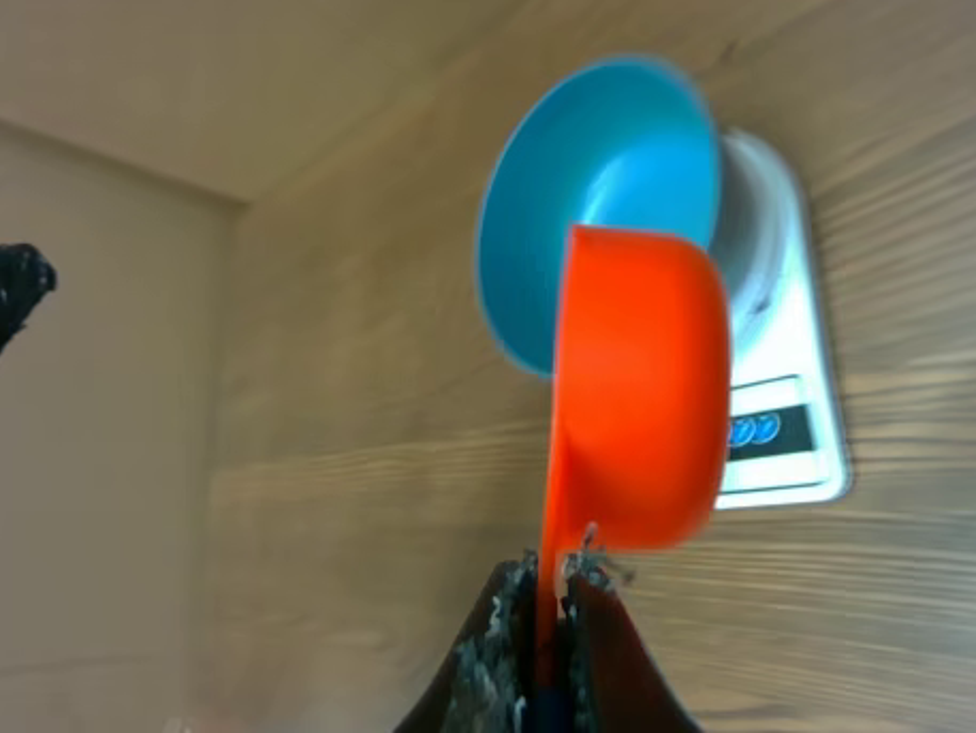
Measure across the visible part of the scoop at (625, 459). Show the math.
Real span ≈ 2.6 cm
Edges: (551, 454), (722, 467)
Span in the image = √((722 − 551)² + (467 − 454)²) = 171 px
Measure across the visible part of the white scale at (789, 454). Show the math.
Real span ≈ 18.4 cm
Edges: (777, 154), (782, 502)
Span in the image = √((782 − 777)² + (502 − 154)²) = 348 px
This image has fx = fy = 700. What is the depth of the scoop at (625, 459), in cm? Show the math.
Distance from the camera = focal length × real span / span in the image = 700 × 2.6 / 171 = 10.6 cm
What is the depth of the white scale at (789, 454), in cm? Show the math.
Distance from the camera = focal length × real span / span in the image = 700 × 18.4 / 348 = 37.0 cm
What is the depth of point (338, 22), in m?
0.630
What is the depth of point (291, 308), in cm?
82.1
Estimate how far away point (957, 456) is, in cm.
30.7
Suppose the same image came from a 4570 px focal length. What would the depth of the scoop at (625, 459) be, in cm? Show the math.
Distance from the camera = focal length × real span / span in the image = 4570 × 2.6 / 171 = 69.5 cm
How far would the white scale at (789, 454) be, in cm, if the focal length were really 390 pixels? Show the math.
Distance from the camera = focal length × real span / span in the image = 390 × 18.4 / 348 = 20.6 cm
